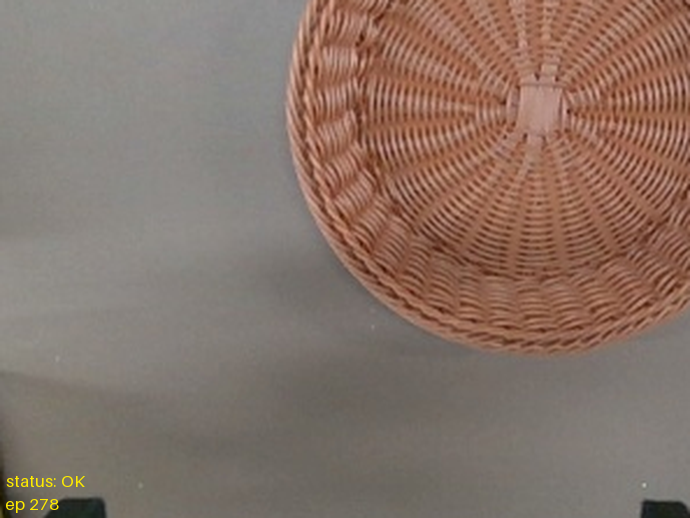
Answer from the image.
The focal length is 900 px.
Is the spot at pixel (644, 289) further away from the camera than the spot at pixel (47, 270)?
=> No
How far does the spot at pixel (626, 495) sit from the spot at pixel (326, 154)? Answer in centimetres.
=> 31.6
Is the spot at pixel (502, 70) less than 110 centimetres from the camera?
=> Yes
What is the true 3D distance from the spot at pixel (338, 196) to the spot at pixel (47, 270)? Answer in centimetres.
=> 21.2
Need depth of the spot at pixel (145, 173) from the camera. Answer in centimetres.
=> 59.9
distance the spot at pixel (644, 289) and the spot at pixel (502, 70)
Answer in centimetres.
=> 16.0
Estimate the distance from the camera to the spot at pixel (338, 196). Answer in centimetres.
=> 54.3
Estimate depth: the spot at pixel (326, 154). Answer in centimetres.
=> 53.7
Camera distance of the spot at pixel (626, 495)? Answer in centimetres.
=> 61.4
